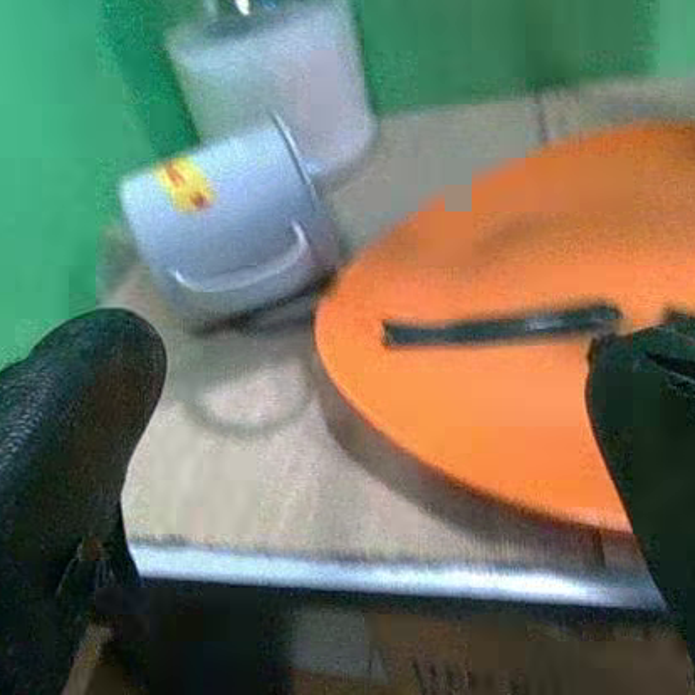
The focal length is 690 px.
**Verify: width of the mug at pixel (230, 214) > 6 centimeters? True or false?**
True

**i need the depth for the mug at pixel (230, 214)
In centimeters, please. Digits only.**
30.3

